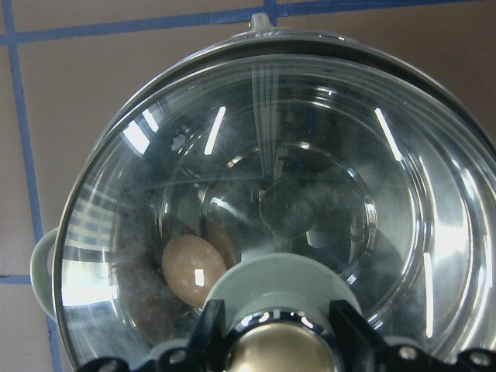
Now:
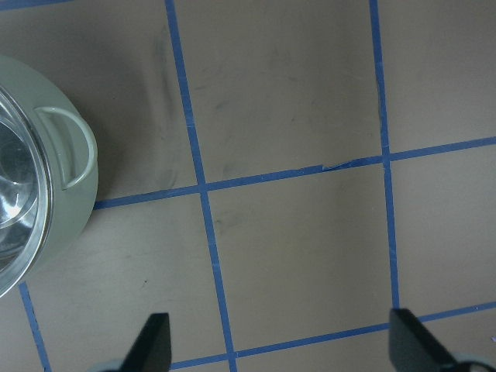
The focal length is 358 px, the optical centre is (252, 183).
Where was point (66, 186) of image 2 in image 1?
out of view
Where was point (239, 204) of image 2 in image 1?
out of view
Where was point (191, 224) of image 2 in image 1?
out of view
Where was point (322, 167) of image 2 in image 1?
out of view
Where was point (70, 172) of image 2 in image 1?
out of view
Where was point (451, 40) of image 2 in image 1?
out of view
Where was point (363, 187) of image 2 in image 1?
out of view
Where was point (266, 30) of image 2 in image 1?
out of view
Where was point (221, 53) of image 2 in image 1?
out of view
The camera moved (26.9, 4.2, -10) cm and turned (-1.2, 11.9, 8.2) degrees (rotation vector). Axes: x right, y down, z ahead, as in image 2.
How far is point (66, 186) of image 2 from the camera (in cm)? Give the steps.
Same point in image 1: out of view, so can't triangulate
Estimated depth ≈ 31.1 cm
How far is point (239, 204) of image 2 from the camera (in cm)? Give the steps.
Same point in image 1: out of view, so can't triangulate
Estimated depth ≈ 45.1 cm
